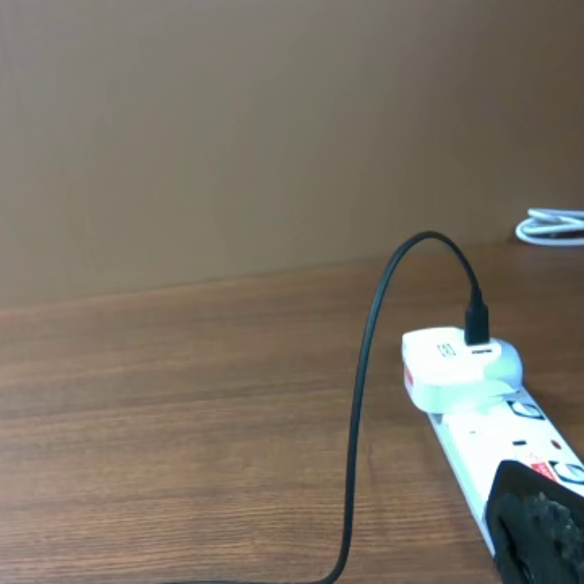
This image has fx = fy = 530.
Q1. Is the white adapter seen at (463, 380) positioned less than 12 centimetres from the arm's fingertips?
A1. No.

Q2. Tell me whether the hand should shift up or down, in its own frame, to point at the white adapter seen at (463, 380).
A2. Down.

